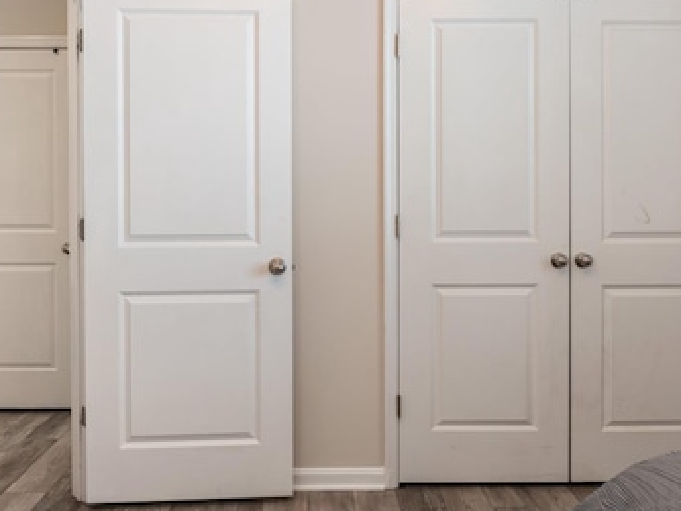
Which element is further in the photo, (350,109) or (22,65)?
(22,65)

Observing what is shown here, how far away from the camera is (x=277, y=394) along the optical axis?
2985 mm

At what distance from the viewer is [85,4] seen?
2.76m

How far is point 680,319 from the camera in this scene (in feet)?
10.3

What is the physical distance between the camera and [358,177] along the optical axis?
305cm

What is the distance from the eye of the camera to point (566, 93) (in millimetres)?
3025

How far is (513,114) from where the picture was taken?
3.03 meters

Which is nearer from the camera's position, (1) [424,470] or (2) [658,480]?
(2) [658,480]

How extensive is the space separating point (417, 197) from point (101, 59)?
4.42 feet

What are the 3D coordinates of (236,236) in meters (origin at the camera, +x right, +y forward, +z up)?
(-0.41, 2.92, 0.08)

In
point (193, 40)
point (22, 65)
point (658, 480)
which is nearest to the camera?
point (658, 480)

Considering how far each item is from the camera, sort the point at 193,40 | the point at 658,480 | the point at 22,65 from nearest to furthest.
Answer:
the point at 658,480 < the point at 193,40 < the point at 22,65

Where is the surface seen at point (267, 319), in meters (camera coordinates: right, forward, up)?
(-0.29, 2.96, -0.24)

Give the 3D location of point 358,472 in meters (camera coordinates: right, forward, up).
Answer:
(0.07, 3.13, -0.87)

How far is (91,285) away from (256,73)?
40.5 inches

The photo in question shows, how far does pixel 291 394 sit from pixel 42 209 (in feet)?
6.45

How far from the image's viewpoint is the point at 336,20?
2978mm

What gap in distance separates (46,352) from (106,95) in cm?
191

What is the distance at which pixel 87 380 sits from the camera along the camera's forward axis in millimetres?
2901

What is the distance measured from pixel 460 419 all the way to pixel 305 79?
1.52 meters

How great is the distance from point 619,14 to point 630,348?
53.2 inches

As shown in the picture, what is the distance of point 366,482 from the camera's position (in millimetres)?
3126

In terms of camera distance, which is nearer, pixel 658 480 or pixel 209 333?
pixel 658 480
